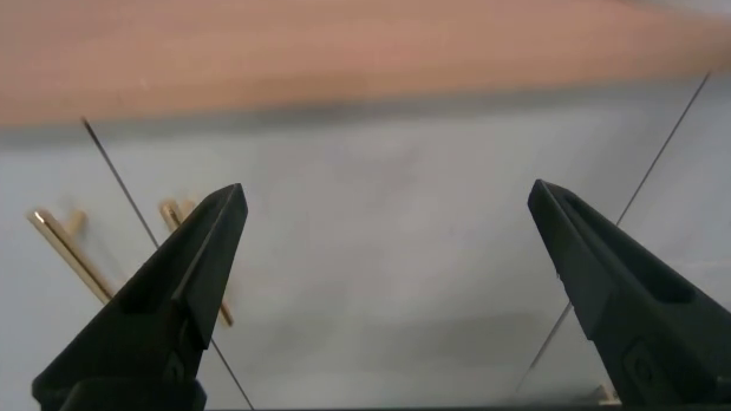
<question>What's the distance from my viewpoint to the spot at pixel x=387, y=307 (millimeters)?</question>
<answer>388 millimetres.</answer>
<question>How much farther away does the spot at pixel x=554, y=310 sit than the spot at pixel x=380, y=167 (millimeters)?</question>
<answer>188 millimetres.</answer>
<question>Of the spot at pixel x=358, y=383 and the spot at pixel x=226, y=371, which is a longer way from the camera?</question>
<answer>The spot at pixel x=358, y=383.</answer>
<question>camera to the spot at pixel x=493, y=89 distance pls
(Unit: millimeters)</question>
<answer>223 millimetres.</answer>
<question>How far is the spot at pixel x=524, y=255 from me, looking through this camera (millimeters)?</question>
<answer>354 millimetres.</answer>
